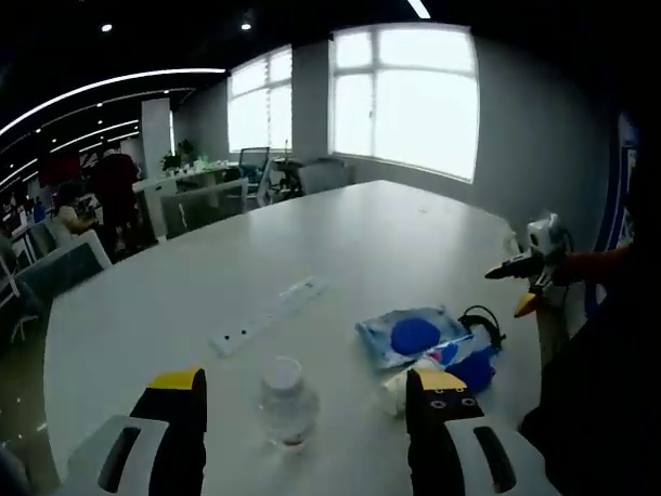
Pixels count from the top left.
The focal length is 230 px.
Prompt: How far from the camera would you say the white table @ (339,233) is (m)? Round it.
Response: 0.78 meters

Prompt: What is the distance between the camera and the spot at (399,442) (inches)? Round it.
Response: 9 inches

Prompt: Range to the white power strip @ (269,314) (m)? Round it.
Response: 0.45 meters

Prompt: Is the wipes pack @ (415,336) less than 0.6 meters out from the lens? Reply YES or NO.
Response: YES

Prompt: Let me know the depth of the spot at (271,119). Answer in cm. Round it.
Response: 351 centimeters

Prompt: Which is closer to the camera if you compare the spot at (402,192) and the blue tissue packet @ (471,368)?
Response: the blue tissue packet @ (471,368)

